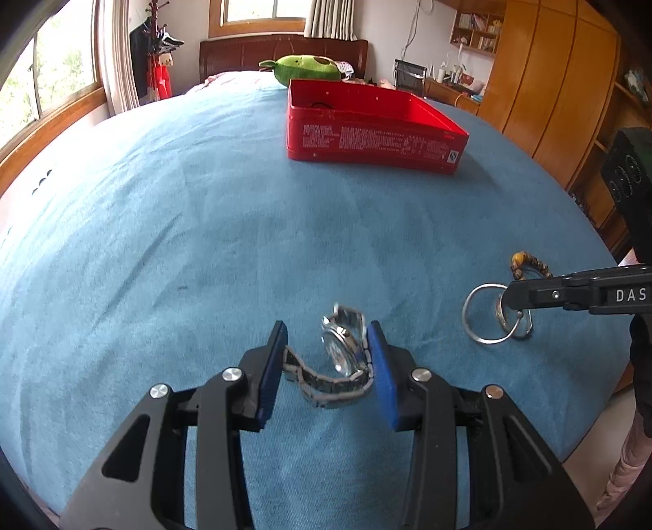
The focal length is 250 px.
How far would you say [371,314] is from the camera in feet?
0.558

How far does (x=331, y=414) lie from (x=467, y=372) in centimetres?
10.0

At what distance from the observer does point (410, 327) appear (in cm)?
16.7

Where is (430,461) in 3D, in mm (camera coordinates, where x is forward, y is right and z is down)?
(43, 25, 46)

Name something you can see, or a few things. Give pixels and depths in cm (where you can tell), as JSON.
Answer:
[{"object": "green plush toy", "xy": [309, 67], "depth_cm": 49.6}, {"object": "bangle", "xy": [481, 340]}, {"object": "blue bedspread", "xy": [203, 244], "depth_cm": 19.0}, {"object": "silver metal watch", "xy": [344, 350], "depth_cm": 12.0}, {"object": "open red tin box", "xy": [375, 142], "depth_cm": 27.6}]

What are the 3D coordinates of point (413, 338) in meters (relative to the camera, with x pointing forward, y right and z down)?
(0.162, 0.060, 0.049)

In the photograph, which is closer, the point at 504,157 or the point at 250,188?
the point at 250,188

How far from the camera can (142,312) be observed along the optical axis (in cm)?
14.6

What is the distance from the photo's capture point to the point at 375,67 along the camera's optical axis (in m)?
2.179

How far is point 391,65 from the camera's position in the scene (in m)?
2.153

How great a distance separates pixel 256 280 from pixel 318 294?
0.047 metres

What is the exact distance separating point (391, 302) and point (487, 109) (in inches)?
92.55

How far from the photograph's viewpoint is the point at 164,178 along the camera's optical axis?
9.65 inches

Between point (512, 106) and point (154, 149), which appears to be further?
point (512, 106)

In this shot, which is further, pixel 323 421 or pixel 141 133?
pixel 141 133

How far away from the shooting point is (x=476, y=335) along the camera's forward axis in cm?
16.7

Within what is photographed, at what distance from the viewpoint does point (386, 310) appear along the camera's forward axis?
173mm

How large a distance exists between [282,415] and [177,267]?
0.442ft
